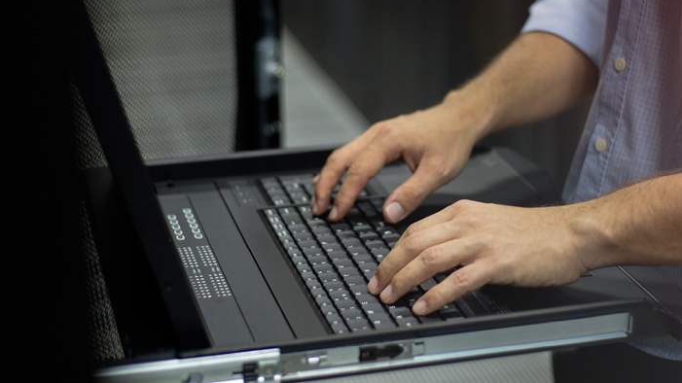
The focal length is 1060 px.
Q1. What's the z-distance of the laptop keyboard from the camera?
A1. I'd estimate 3.9 ft.

